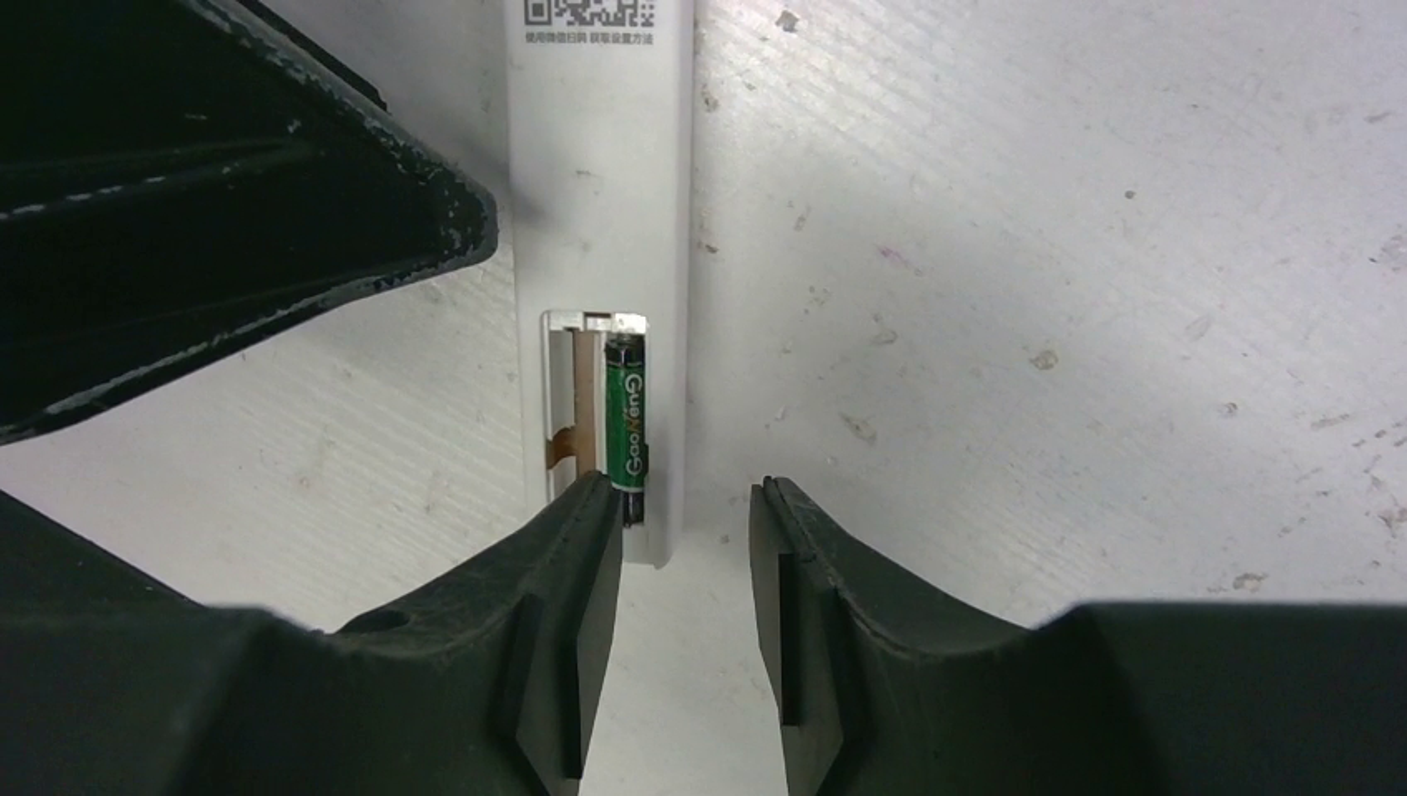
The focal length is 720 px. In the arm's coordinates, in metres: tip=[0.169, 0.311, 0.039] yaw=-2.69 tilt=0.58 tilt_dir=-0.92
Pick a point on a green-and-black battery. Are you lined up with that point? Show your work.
Green-and-black battery: at (628, 415)
Spot straight below the gripper: (702, 431)
Offset right in the picture ≈ -0.014 m
Offset up in the picture ≈ 0.011 m
Picture right, in the arm's axes = (cos(yaw), sin(yaw)) = (cos(-2.69), sin(-2.69)) = (-0.900, -0.436)
Picture up, in the arm's axes = (-sin(yaw), cos(yaw)) = (0.436, -0.900)
Move = offset right · picture right + offset up · picture up = -0.014 · (-0.900, -0.436) + 0.011 · (0.436, -0.900) = (0.017, -0.004) m
New position = tip + move = (0.169, 0.311) + (0.017, -0.004) = (0.186, 0.307) m
Length of the move = √(0.017² + (-0.004)²) = 0.017 m
Lined up (within 0.02 m)? 0.017 < 0.02, so yes
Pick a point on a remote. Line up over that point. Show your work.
Remote: at (604, 166)
Spot straight below the gripper: (702, 431)
Offset right in the picture ≈ -0.017 m
Offset up in the picture ≈ 0.063 m
Picture right, in the arm's axes = (cos(yaw), sin(yaw)) = (cos(-2.69), sin(-2.69)) = (-0.900, -0.436)
Picture up, in the arm's axes = (-sin(yaw), cos(yaw)) = (0.436, -0.900)
Move = offset right · picture right + offset up · picture up = -0.017 · (-0.900, -0.436) + 0.063 · (0.436, -0.900) = (0.043, -0.049) m
New position = tip + move = (0.169, 0.311) + (0.043, -0.049) = (0.212, 0.262) m
Length of the move = √(0.043² + (-0.049)²) = 0.065 m
Lined up to begin with (within 0.02 m)? 0.065 ≥ 0.02, so no
